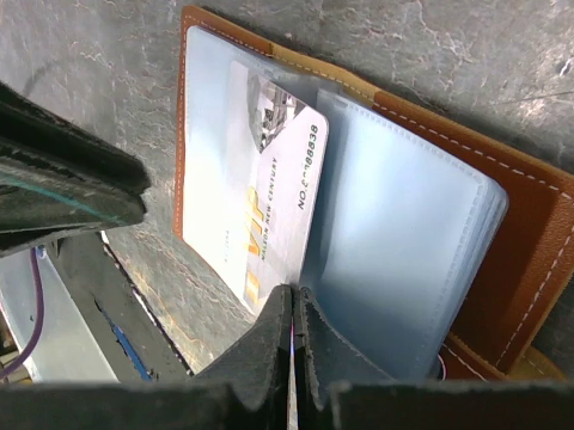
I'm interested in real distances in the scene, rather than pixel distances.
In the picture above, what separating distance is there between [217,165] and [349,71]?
0.067 meters

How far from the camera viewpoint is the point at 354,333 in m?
0.129

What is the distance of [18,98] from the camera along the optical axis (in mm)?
137

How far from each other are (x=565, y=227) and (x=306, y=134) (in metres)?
0.068

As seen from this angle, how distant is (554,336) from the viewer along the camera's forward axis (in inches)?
4.07

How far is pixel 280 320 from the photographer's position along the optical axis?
110 mm

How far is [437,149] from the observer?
102 mm

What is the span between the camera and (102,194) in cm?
14.2

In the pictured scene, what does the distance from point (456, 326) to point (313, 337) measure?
0.040 meters

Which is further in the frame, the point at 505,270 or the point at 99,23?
the point at 99,23

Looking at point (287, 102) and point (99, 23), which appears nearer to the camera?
point (287, 102)

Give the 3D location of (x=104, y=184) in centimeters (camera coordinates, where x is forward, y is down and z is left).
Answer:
(14.0, -0.9, 5.4)

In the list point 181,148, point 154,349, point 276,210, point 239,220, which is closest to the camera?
point 276,210

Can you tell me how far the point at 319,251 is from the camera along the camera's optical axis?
0.141 m

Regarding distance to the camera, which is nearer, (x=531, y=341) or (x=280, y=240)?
(x=531, y=341)

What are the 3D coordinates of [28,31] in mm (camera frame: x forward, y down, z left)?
(349, -133, 187)

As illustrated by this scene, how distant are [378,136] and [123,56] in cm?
17.2

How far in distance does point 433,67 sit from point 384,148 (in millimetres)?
22

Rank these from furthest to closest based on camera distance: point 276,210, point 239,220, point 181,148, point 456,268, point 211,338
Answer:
1. point 211,338
2. point 181,148
3. point 239,220
4. point 276,210
5. point 456,268

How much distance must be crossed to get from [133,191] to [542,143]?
0.113 metres

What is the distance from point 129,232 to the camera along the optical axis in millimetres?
290

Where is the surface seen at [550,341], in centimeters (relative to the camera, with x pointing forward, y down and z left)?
(10.4, 2.9, -6.1)

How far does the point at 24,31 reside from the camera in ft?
1.169
